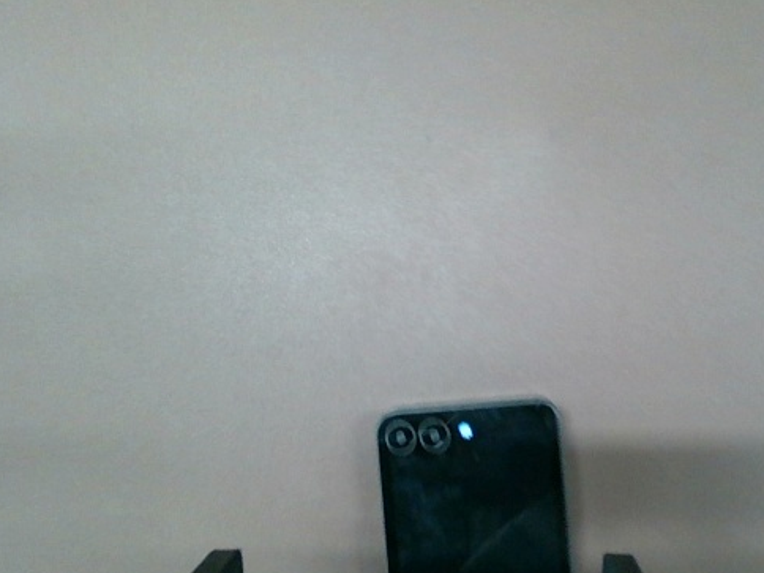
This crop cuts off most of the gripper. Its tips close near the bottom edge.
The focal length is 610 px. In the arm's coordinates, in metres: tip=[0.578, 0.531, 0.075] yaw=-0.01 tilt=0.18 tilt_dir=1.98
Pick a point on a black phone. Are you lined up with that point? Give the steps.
Black phone: at (475, 507)
Going straight down, the gripper lands at: (452, 508)
Error right in the image: about 0.009 m
Error up in the image: about 0.000 m
Image right, in the arm's axes = (cos(yaw), sin(yaw)) = (cos(-0.01), sin(-0.01)) = (1.000, -0.010)
Image up, in the arm's axes = (-sin(yaw), cos(yaw)) = (0.010, 1.000)
Move = error right * image right + error up * image up = 0.009 * (1.000, -0.010) + 0.000 * (0.010, 1.000) = (0.009, 0.000) m
New position = tip + move = (0.578, 0.531) + (0.009, 0.000) = (0.587, 0.531) m
Distance to move = sqrt(0.009^2 + 0.000^2) = 0.009 m
Lined up (within 0.02 m)? 0.009 < 0.02, so yes
